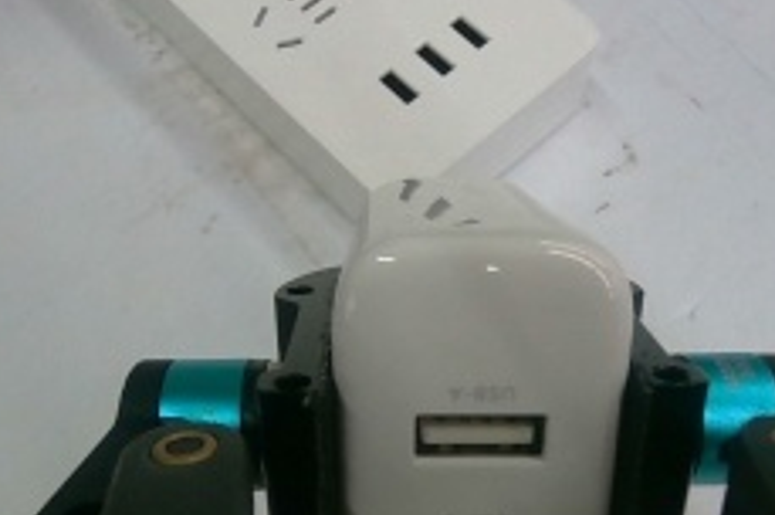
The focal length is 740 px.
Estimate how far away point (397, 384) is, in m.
0.08
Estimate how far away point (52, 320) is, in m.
0.22
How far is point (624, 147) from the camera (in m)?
0.23
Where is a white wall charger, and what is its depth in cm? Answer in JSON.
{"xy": [485, 320], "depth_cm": 8.0}
